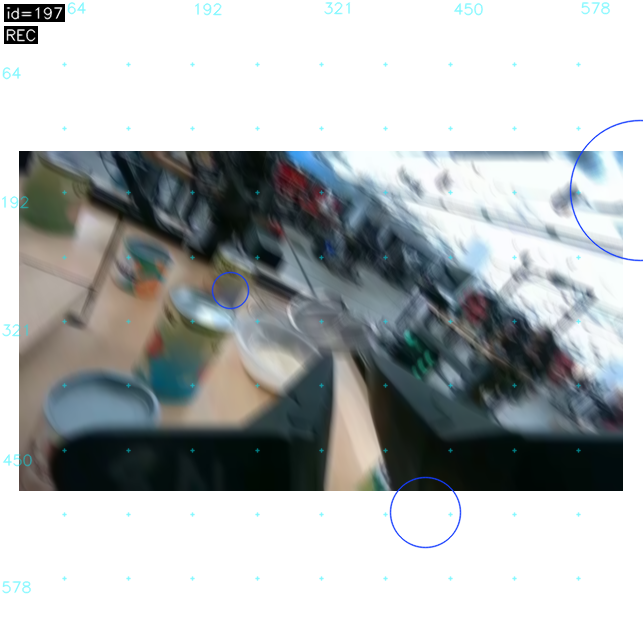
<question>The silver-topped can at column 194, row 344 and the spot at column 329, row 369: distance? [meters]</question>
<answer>0.21</answer>
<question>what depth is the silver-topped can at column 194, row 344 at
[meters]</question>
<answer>0.27</answer>
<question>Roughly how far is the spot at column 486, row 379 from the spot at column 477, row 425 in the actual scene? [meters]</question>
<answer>3.63</answer>
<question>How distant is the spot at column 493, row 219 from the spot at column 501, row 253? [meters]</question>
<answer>0.58</answer>
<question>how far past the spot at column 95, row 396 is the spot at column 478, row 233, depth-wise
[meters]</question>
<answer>4.71</answer>
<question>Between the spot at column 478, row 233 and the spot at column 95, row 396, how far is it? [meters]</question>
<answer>5.62</answer>
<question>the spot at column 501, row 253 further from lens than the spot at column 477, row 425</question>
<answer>yes</answer>
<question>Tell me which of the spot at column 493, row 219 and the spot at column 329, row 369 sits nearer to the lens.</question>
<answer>spot at column 329, row 369</answer>
